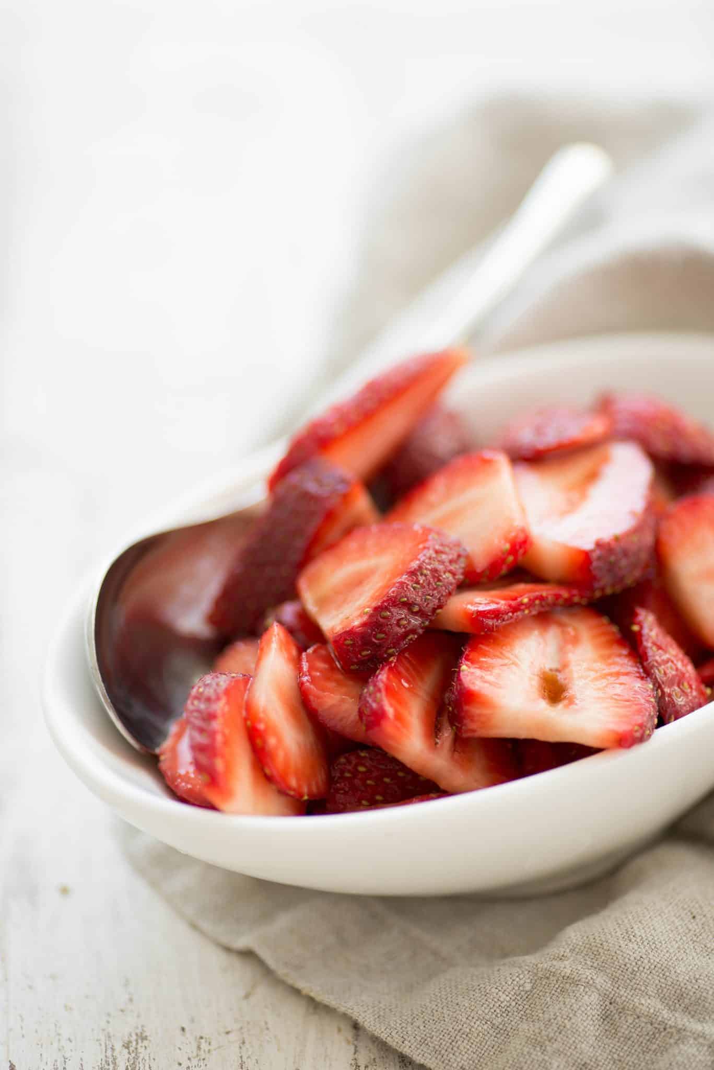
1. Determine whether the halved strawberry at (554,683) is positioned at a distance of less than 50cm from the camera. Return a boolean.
True
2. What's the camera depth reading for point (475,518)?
29.2cm
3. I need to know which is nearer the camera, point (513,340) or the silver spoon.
The silver spoon
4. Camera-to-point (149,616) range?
30.7cm
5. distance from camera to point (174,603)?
31.3cm
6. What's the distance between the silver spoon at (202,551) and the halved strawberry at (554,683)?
8.7cm
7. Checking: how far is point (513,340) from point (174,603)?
12.4cm
